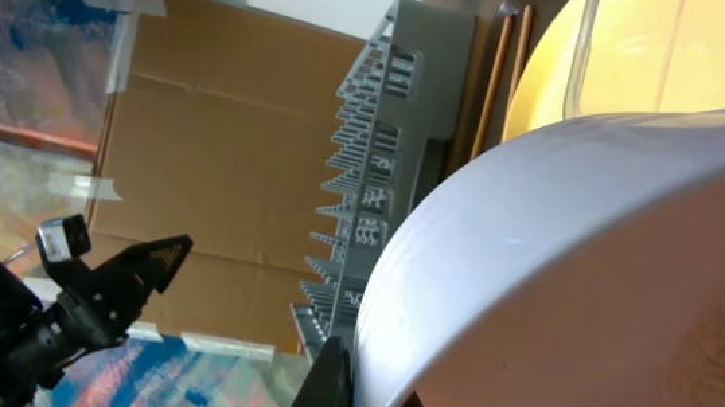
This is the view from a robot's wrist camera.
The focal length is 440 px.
**Question:** Report the depth value at point x=175, y=368. Answer in cm. Number only.
**Answer:** 101

**Question:** In this image, is point x=71, y=50 over 50 centimetres away from the camera? True or false?
**Answer:** true

**Question:** Is the distance from the camera to point x=180, y=168 greater than the distance to point x=69, y=344? True or false?
**Answer:** true

**Question:** Depth of point x=102, y=392 from the viewer in cm? Number only.
**Answer:** 96

**Question:** Could you estimate how far point x=326, y=129 is from the camera in cm? Number only.
**Answer:** 107

